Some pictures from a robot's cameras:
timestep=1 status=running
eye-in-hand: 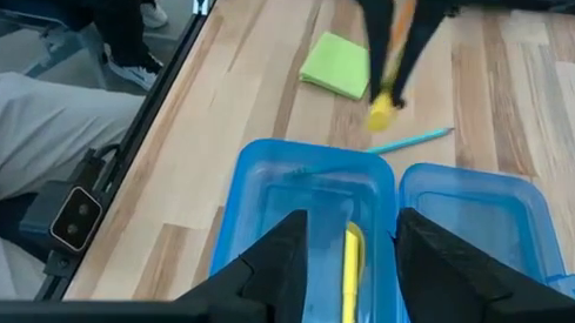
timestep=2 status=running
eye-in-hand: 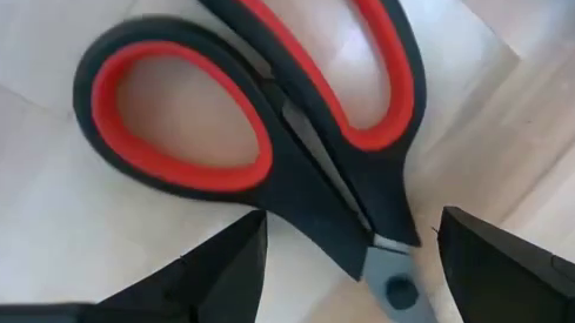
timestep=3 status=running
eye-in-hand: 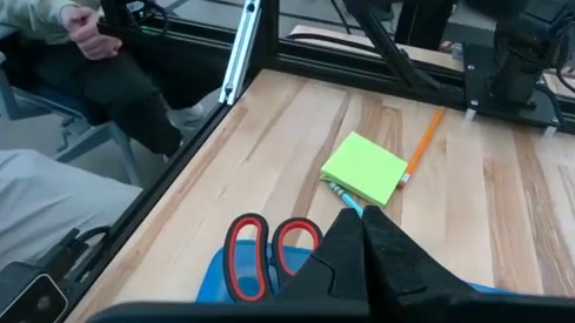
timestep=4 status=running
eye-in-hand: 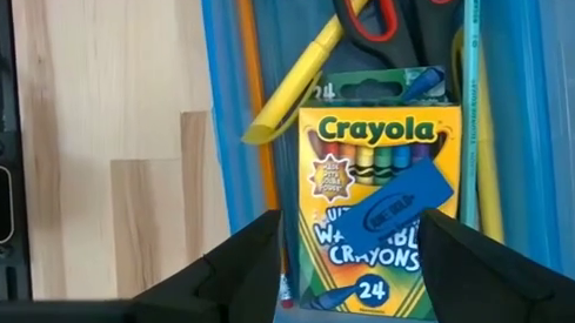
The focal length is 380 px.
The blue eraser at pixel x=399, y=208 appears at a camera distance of 16.4 centimetres.
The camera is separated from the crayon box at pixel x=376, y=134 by 16.6 centimetres.
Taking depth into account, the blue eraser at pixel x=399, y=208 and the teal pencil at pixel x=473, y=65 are 7.9 centimetres apart.
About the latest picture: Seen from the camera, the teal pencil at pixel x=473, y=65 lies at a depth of 17.6 centimetres.
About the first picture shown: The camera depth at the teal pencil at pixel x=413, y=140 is 39.3 centimetres.
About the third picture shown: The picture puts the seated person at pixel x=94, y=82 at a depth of 96.4 centimetres.
